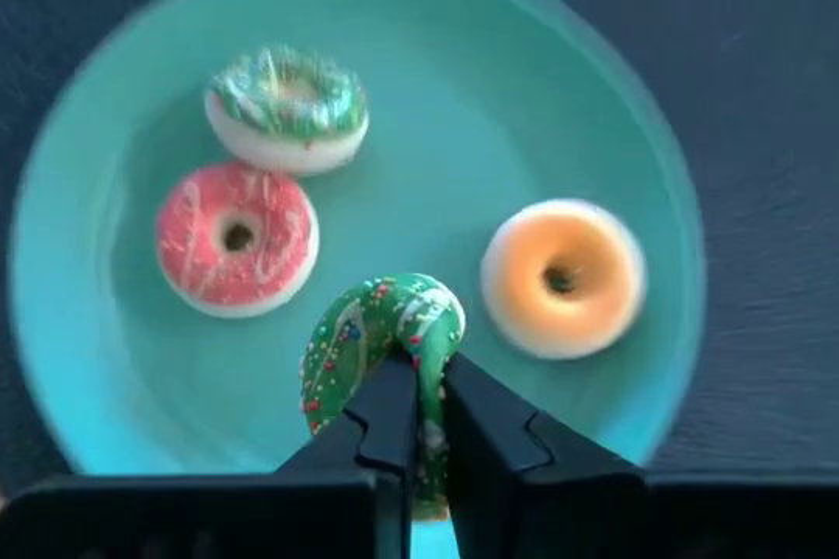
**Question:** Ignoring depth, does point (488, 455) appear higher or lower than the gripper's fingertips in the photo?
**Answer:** Lower

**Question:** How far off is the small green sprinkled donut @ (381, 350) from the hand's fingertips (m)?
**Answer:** 0.016 m

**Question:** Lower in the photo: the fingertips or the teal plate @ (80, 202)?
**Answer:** The fingertips

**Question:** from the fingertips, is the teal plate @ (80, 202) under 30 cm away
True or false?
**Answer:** True

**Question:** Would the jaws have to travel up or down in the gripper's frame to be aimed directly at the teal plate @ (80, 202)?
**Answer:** Up

